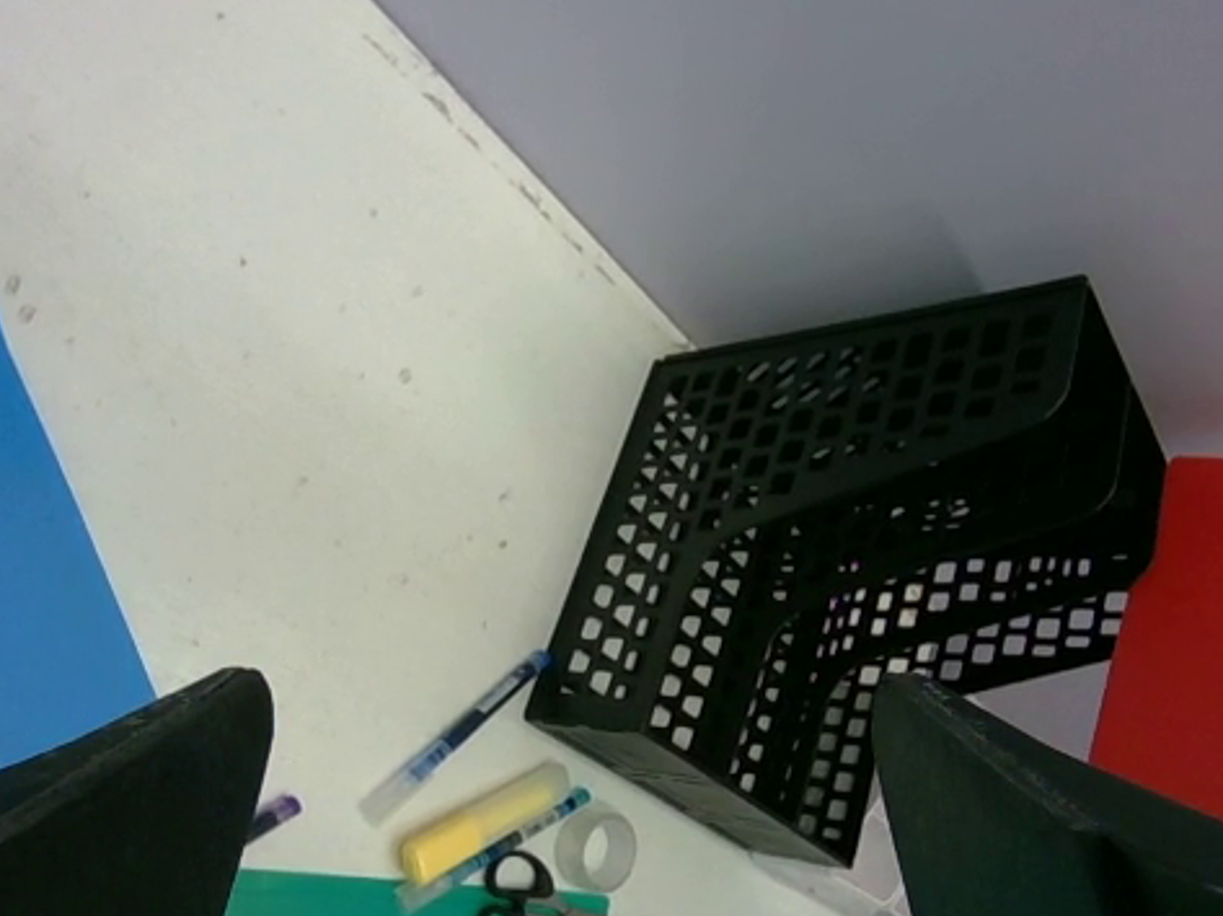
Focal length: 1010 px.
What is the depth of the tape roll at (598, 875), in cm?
59.0
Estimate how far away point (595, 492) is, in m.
0.626
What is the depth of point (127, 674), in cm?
40.7
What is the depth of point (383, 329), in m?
0.510
